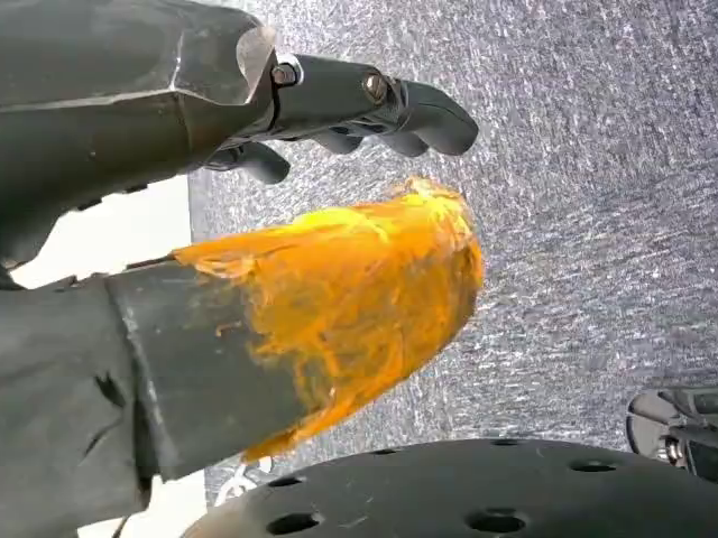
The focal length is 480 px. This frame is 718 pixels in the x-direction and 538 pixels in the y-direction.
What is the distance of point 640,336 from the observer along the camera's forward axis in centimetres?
51.4

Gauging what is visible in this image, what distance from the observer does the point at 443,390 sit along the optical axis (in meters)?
0.70

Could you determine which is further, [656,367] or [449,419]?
[449,419]

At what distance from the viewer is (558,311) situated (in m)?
0.58

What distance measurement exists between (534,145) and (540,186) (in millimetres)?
54

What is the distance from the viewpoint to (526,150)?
614 mm

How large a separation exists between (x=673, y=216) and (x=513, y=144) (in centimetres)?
21.0

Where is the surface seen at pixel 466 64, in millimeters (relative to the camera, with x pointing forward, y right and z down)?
(681, 150, -289)

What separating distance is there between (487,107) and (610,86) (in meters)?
0.16

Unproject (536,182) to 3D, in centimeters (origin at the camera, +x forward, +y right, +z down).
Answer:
(60.2, 22.0, -10.8)

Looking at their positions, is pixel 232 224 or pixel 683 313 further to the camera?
pixel 232 224

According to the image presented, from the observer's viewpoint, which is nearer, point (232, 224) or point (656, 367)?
point (656, 367)

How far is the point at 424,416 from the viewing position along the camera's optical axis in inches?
28.31

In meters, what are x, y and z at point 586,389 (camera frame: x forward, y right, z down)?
(0.554, 0.259, 0.138)

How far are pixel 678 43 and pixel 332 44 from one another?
0.58 metres

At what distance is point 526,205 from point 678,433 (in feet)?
0.99

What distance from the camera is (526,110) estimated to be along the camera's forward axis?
61.5cm

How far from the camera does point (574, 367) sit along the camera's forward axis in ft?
1.85

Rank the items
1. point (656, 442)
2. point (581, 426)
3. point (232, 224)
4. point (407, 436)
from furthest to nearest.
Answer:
point (232, 224) > point (407, 436) > point (581, 426) > point (656, 442)

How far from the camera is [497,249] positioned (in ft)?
2.10

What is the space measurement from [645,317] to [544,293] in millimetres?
113

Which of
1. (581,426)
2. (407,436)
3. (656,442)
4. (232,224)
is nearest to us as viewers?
(656,442)

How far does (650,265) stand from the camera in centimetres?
50.8
